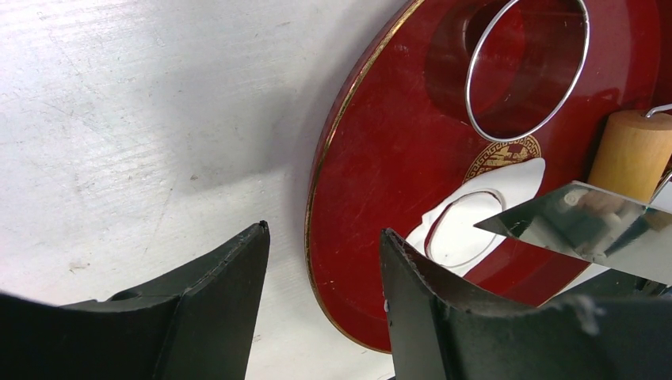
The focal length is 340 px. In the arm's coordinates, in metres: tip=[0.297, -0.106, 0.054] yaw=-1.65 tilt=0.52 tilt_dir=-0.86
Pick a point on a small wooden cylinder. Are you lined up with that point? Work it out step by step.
Small wooden cylinder: at (635, 144)
Spot straight below the gripper: (307, 208)
Error right in the image ≈ 0.230 m
Error up in the image ≈ 0.003 m
Image right, in the arm's axes = (cos(yaw), sin(yaw)) = (cos(-1.65), sin(-1.65)) = (-0.079, -0.997)
Image up, in the arm's axes = (-sin(yaw), cos(yaw)) = (0.997, -0.079)
Move = error right × image right + error up × image up = 0.230 × (-0.079, -0.997) + 0.003 × (0.997, -0.079) = (-0.015, -0.230) m
Target = tip + move = (0.297, -0.106) + (-0.015, -0.230) = (0.282, -0.336) m
Distance to move = √((-0.015)² + (-0.230)²) = 0.230 m
Lined up (within 0.02 m)? 0.230 ≥ 0.02, so no
